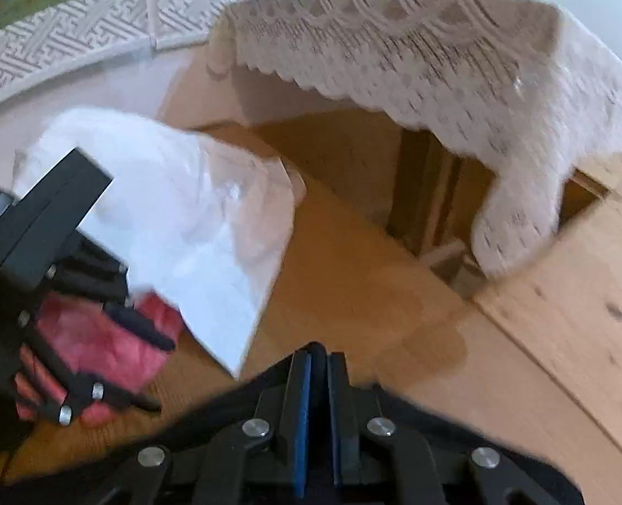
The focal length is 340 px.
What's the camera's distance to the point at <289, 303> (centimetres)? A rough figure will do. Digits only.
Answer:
34
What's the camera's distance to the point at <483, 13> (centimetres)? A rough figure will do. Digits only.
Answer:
18
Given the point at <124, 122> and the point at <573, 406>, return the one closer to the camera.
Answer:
point at <573, 406>
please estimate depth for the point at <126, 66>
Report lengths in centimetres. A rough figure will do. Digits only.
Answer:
56
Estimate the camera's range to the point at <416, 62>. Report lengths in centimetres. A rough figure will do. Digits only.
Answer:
26
